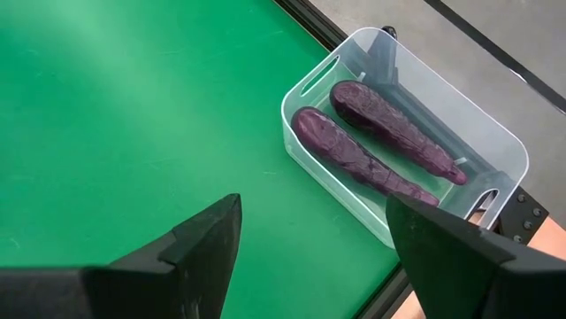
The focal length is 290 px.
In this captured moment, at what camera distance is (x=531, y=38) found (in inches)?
56.32

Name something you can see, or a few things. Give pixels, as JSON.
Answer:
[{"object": "clear plastic tub", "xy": [495, 141]}]

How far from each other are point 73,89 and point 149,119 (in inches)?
3.65

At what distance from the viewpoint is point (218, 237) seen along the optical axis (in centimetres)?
8.0

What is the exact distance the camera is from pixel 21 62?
0.321m

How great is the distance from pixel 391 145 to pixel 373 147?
0.062 ft

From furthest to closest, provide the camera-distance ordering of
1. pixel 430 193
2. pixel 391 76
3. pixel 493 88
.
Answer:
pixel 493 88 > pixel 391 76 > pixel 430 193

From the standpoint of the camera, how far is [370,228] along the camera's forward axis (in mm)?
296

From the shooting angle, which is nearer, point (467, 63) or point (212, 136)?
point (212, 136)

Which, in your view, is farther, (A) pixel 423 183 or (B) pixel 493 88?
(B) pixel 493 88

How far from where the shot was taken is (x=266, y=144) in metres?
0.318

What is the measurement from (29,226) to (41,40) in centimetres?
21.4

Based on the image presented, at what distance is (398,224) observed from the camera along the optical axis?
0.095 metres

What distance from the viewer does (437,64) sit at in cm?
135.2

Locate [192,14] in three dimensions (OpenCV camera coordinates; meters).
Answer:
(-0.113, -0.182, 0.357)

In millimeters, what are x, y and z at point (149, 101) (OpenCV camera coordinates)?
(-150, -66, 321)

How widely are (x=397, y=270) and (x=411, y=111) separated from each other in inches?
6.78

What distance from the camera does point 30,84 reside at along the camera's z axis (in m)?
0.315
